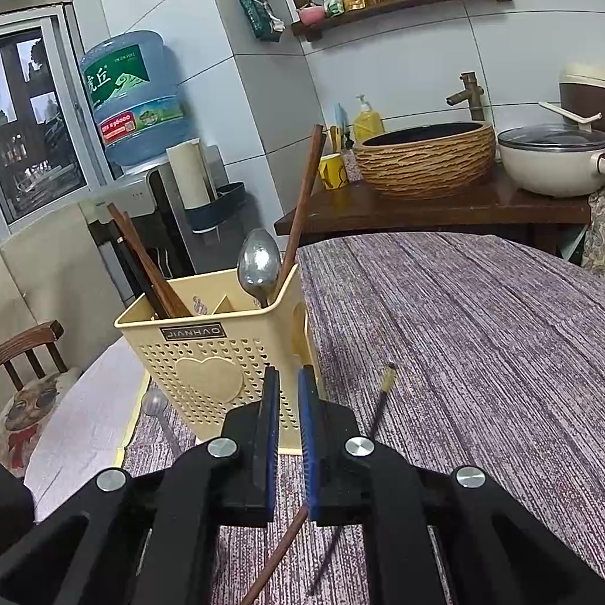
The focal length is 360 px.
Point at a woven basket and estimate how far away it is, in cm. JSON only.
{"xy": [401, 164], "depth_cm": 74.2}
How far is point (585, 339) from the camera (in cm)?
27.6
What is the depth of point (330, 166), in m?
1.103
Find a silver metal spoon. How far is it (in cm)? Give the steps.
Pixel: (257, 262)
Endpoints: (250, 294), (268, 232)
Size in pixels = √((268 − 250)² + (294 − 232)²) = 65 px
Physical size ≈ 5.2 cm
Depth = focal length × physical size ÷ size in pixels = 360 × 5.2 ÷ 65 = 28.8 cm
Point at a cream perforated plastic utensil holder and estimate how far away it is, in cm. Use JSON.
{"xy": [209, 359], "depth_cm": 25.1}
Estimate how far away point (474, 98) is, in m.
0.830
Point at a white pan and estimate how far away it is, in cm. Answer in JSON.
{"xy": [554, 161], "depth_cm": 52.1}
